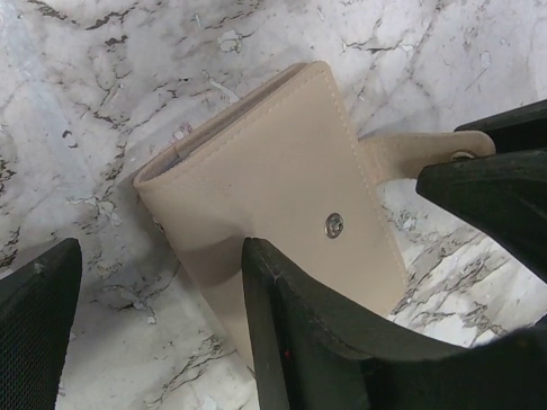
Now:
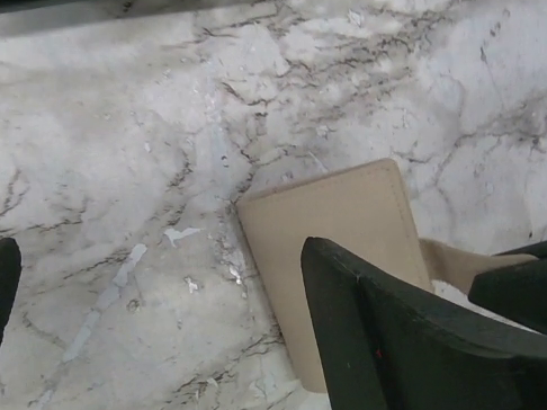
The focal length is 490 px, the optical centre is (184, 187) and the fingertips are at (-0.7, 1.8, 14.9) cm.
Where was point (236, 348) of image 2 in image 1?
[156, 386]
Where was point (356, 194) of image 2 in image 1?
[282, 134]
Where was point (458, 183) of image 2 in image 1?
[443, 65]
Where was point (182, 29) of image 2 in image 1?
out of view
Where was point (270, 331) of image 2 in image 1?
[200, 350]
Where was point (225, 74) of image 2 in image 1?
out of view
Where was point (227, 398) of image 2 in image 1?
out of view
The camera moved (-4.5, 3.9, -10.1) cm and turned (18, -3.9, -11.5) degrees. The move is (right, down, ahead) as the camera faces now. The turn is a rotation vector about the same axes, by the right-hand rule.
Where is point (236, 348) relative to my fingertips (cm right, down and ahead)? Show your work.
Match in image 1: (156, 386)
Lens distortion: small
Corrected for the turn = (156, 386) rotated by (-18, 3.9, 11.5) degrees = (123, 588)
Parallax in y = 588 - 348 = 240 px
Pixels from centre = 588 - 187 = 401 px
Depth = (focal length * move down - pixels from centre * move ahead) / parallax = (490 * 3.9 - 401 * (-10.1)) / 240 = (1911 - (-4050.1)) / 240 = 5961.1 / 240 = 24.8 cm
Right of the camera = (x - centre x) * depth / focal length = (236 - 184) * 24.8 / 490 = 2.6 cm
Down from the camera = (y - centre y) * depth / focal length = (348 - 187) * 24.8 / 490 = 8.1 cm
Offset = (right, down, depth) - fingertips = (2.6, 8.1, 24.8) - (-0.7, 1.8, 14.9) = (3.3, 6.3, 9.9) cm
Is that point where the fingertips would close? no
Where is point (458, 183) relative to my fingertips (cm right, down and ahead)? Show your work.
Match in image 1: (443, 65)
Lens distortion: small
Corrected for the turn = (443, 65) rotated by (-18, 3.9, 11.5) degrees = (488, 278)
Parallax in y = 278 - 183 = 95 px
Pixels from centre = 278 - 187 = 91 px
Depth = (focal length * move down - pixels from centre * move ahead) / parallax = (490 * 3.9 - 91 * (-10.1)) / 95 = (1911 - (-919.1)) / 95 = 2830.1 / 95 = 29.8 cm
Right of the camera = (x - centre x) * depth / focal length = (458 - 184) * 29.8 / 490 = 16.7 cm
Down from the camera = (y - centre y) * depth / focal length = (183 - 187) * 29.8 / 490 = -0.2 cm
Offset = (right, down, depth) - fingertips = (16.7, -0.2, 29.8) - (-0.7, 1.8, 14.9) = (17.4, -2.0, 14.9) cm
Is that point where the fingertips would close? no
